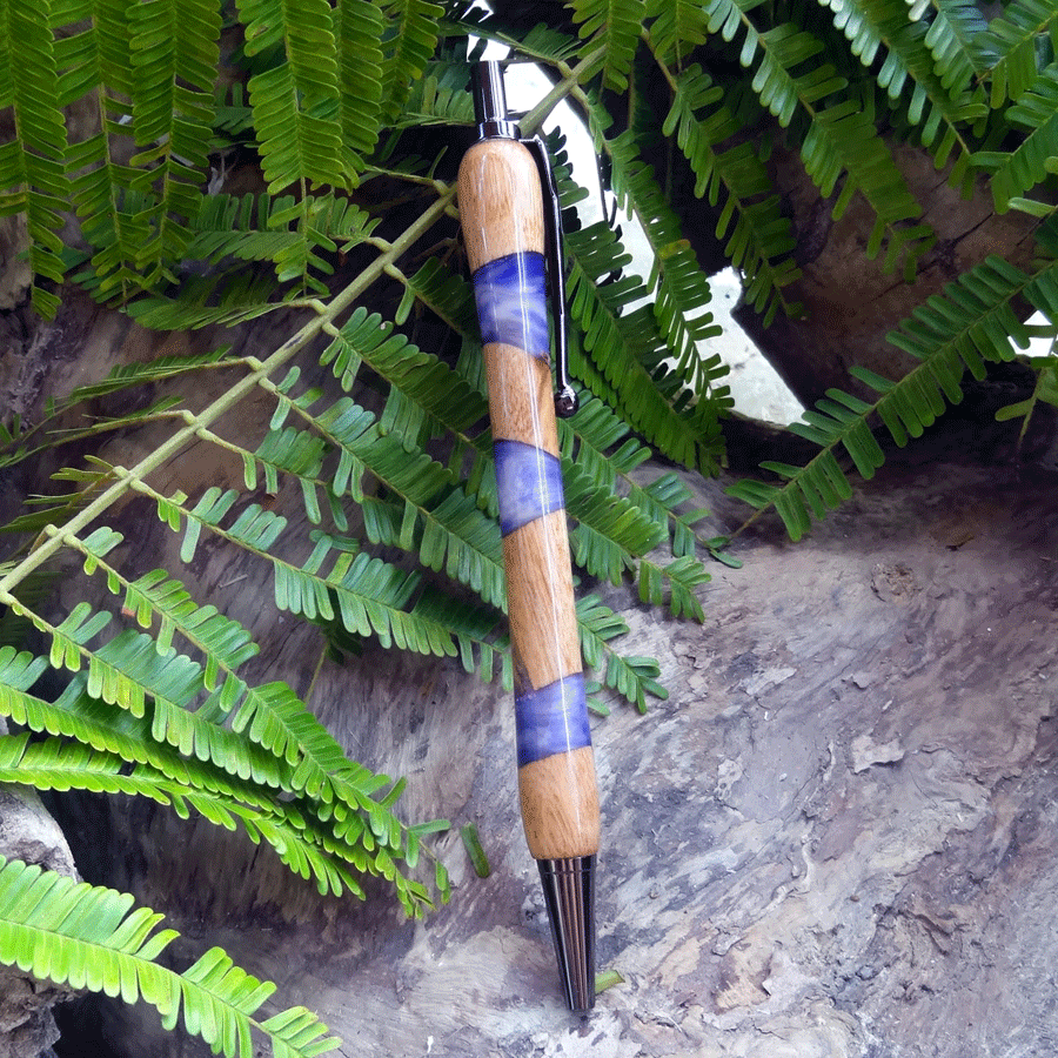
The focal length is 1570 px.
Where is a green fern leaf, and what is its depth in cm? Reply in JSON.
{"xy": [669, 269], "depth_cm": 24.8}
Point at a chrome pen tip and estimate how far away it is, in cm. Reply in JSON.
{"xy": [573, 924], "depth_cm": 21.6}
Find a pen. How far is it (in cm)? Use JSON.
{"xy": [536, 514], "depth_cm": 22.3}
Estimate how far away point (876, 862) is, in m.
0.228
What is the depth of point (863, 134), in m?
0.238
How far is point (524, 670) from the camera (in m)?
0.223
